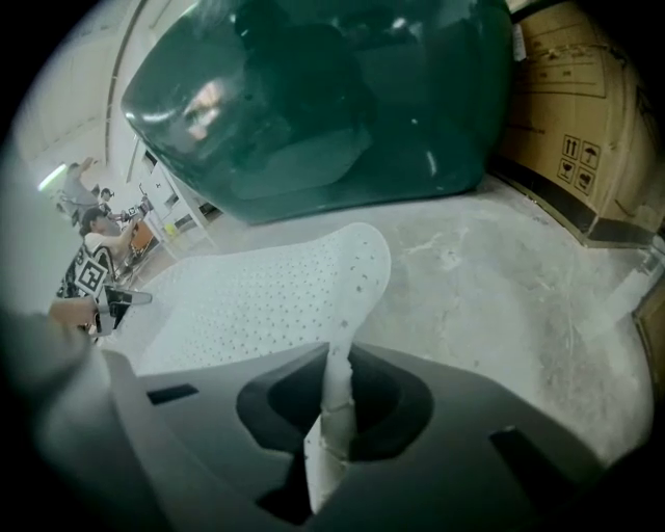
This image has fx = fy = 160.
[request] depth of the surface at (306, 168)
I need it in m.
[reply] 0.281m
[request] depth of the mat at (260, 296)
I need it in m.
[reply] 0.221m
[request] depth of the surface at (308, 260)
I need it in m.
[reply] 0.252m
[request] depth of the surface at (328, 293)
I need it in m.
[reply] 0.192m
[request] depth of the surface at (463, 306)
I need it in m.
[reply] 0.138m
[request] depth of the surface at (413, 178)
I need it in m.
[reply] 0.267m
